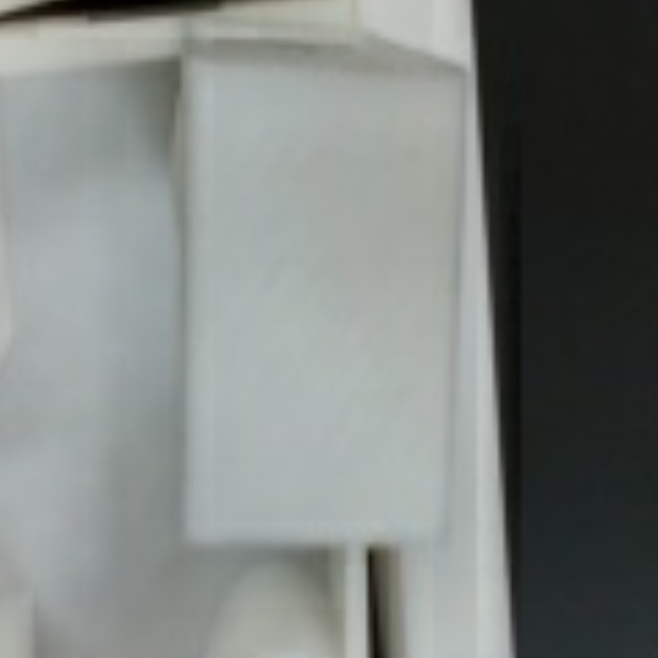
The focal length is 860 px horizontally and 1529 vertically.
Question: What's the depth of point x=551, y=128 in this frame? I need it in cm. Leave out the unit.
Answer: 18.9

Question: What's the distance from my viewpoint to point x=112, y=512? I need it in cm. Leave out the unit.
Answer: 18.4

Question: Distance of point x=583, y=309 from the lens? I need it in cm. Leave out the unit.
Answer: 19.5

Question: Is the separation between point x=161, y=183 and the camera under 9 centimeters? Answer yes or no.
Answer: No

